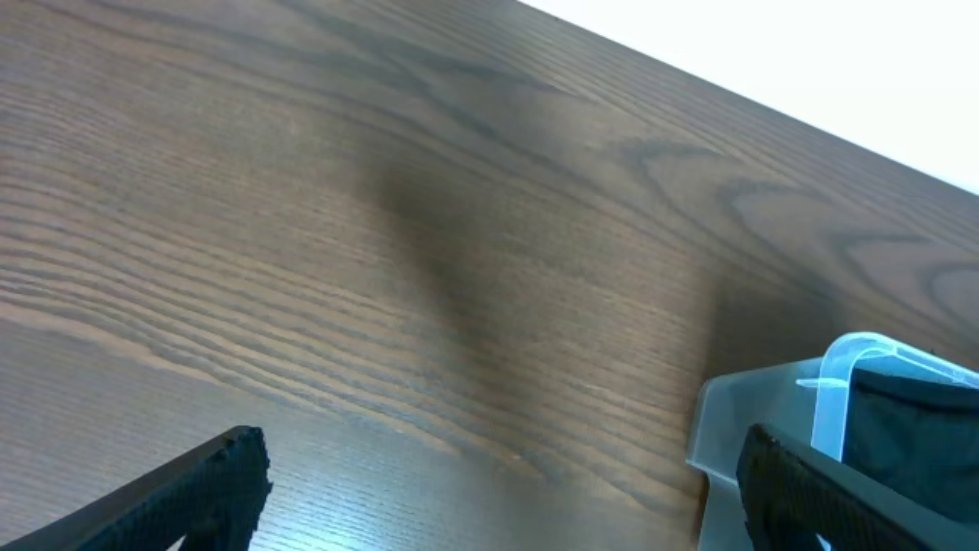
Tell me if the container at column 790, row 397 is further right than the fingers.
Yes
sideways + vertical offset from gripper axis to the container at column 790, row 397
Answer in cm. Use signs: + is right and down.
[16.0, 10.2]
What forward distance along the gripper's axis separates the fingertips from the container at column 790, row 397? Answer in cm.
13.9
